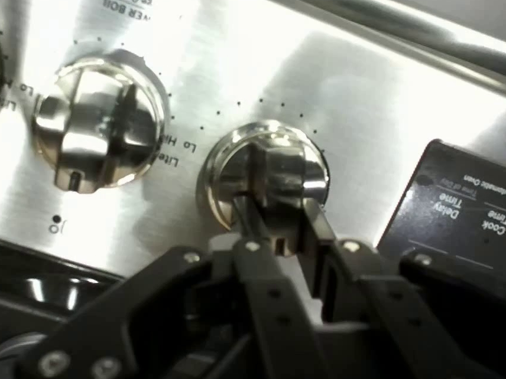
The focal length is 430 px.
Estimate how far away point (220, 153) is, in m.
0.183
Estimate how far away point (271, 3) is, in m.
0.175
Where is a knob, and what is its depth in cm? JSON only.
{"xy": [99, 117], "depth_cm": 15.2}
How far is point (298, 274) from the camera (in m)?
0.213
